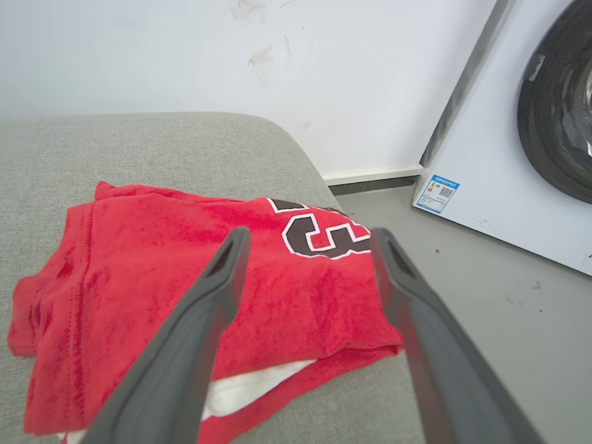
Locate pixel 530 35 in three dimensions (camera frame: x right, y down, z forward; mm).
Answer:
(457, -364, 545)

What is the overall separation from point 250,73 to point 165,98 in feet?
0.54

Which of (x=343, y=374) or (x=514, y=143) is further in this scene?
(x=514, y=143)

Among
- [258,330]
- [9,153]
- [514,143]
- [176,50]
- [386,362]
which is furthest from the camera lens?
[514,143]

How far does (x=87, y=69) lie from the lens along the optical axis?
1.562 feet

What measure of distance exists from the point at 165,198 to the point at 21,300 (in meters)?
0.10

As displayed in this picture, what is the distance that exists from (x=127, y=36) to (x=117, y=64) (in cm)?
4.9

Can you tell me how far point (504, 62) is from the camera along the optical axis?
0.60 m

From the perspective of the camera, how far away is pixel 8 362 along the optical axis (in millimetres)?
157

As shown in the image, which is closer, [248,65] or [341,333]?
[341,333]

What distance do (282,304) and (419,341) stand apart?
0.11 meters

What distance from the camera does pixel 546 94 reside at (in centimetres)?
56.9

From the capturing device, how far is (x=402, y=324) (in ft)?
0.26

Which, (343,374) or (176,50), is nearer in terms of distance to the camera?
(343,374)

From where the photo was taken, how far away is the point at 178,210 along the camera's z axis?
214 millimetres

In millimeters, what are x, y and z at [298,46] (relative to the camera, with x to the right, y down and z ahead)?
(5, -336, 565)

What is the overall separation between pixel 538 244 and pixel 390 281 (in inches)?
40.35

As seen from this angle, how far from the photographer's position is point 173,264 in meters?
0.18

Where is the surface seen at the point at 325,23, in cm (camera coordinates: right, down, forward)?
(5.5, -37.2, 55.0)

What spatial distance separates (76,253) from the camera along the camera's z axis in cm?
17.8

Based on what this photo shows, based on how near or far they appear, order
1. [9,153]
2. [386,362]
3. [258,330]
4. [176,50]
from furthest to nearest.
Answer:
[176,50]
[9,153]
[386,362]
[258,330]

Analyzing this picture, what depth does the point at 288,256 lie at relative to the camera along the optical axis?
204 mm

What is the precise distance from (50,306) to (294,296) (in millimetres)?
126
